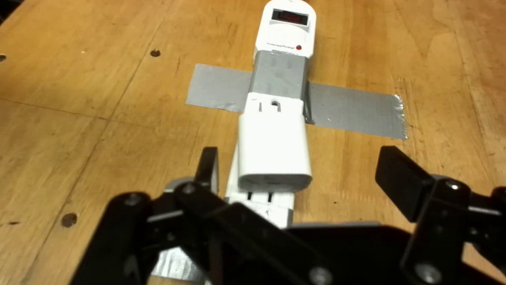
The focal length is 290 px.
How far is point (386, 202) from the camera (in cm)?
21.3
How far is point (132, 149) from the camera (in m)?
0.220
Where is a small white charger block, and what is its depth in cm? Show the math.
Location: (274, 165)
Endpoints: (238, 142), (306, 142)
Size in the image = 306 - 238 = 68 px
Actual size ≈ 4.3 cm
Distance from the camera = focal length · actual size / size in the image = 290 · 4.3 / 68 = 18.3 cm
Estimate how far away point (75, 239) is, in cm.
18.5
